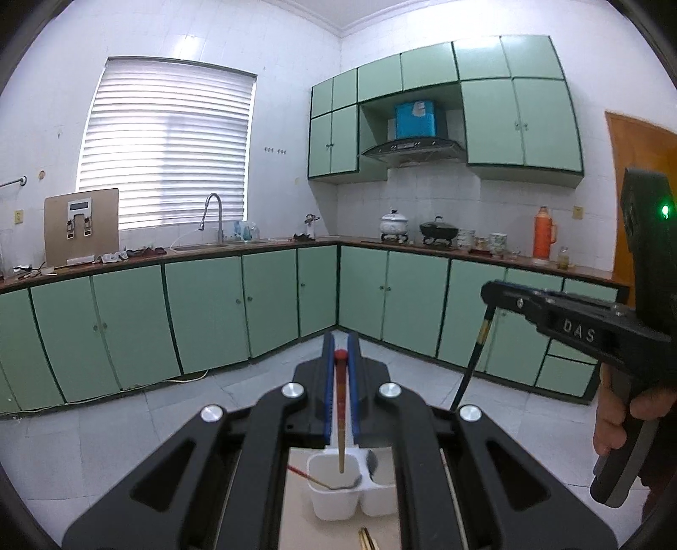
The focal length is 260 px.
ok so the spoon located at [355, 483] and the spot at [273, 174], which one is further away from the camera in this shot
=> The spot at [273, 174].
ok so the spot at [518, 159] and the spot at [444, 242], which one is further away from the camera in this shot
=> The spot at [444, 242].
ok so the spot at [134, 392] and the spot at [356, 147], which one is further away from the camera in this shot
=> The spot at [356, 147].
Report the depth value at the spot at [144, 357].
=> ~1.12 metres.
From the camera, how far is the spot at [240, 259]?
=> ~1.50 metres.
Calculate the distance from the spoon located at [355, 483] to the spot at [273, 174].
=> ~2.36 metres.
